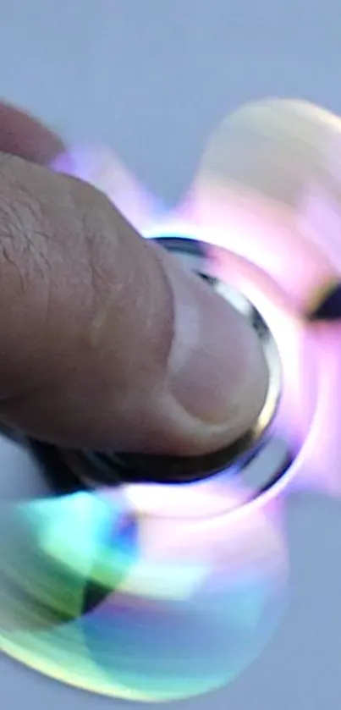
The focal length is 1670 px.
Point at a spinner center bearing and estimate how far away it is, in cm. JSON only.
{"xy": [227, 462], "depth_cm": 14.3}
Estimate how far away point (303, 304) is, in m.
0.149
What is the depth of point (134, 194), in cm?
15.2
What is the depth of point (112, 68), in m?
0.156
